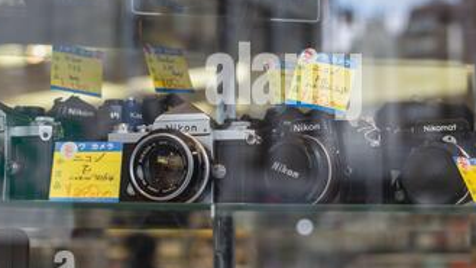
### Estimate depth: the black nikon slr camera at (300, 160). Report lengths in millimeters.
1274 mm from the camera.

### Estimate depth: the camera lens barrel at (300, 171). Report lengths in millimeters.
1269 mm from the camera.

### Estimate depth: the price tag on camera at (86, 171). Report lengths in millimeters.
1249 mm from the camera.

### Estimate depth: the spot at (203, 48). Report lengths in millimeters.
1452 mm from the camera.

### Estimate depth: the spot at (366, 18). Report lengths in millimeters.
1477 mm from the camera.

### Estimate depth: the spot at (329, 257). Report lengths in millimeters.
1407 mm from the camera.

